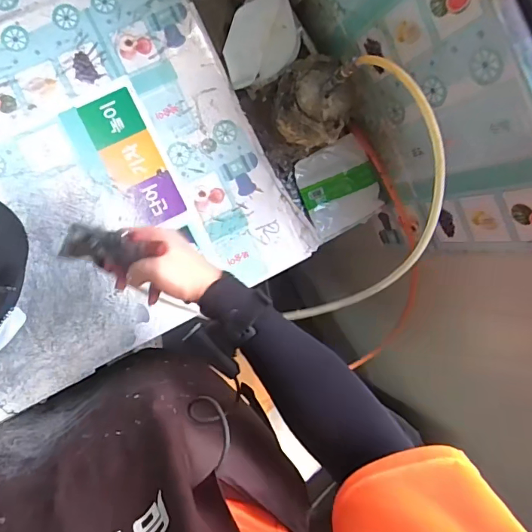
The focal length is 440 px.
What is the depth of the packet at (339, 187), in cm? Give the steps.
Endpoints: (319, 150), (357, 225)
Actual span: about 14.0 cm
Span in the image = sqrt((357 - 319)^2 + (225 - 150)^2) = 84 px
Distance = focal length * actual span / span in the image = 440 * 14.0 / 84 = 73.3 cm
